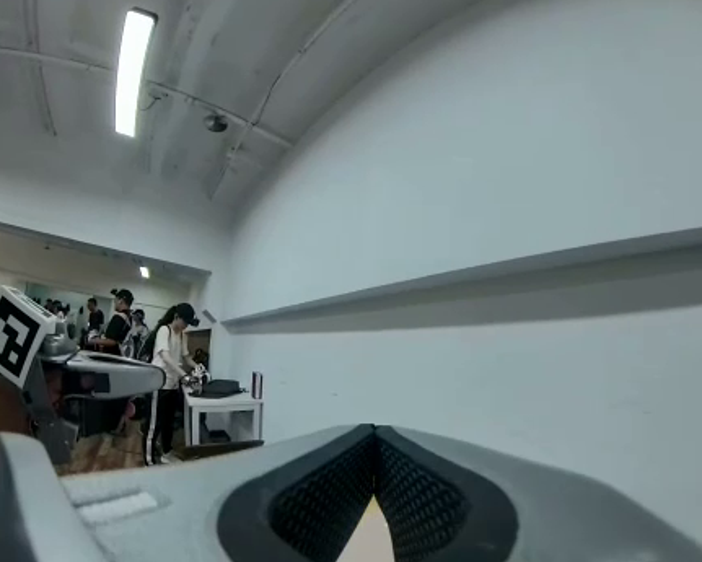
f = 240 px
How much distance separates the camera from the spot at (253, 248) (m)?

2.40 meters

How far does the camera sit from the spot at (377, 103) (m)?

1.34 meters

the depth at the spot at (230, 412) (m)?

2.48 meters

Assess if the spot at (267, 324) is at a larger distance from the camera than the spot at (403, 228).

yep

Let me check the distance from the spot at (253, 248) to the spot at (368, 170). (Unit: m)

1.61 meters

